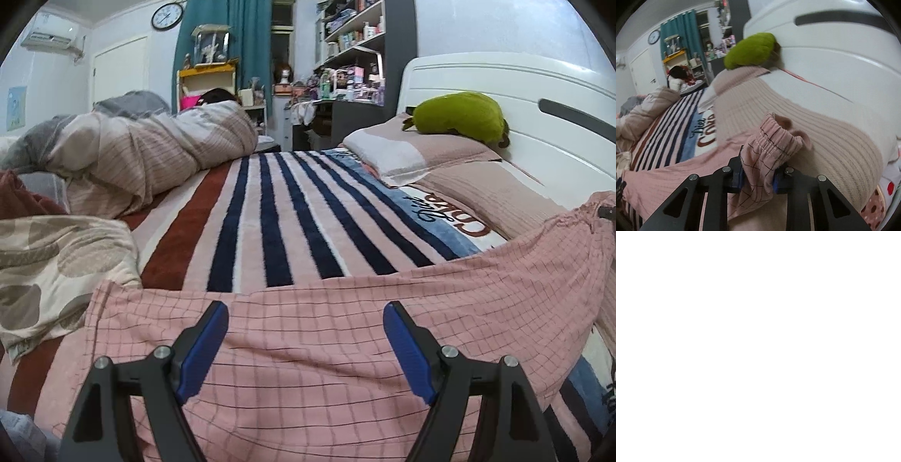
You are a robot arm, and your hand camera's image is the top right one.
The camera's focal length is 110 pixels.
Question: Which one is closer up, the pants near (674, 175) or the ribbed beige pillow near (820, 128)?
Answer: the ribbed beige pillow

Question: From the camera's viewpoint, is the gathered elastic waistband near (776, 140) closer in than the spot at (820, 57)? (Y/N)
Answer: Y

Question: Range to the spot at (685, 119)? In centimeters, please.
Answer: ~56.6 cm

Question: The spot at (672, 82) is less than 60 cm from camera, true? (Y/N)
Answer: N

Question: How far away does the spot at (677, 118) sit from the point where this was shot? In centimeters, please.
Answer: ~60.7 cm

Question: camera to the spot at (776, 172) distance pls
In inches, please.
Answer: ~3.0 in

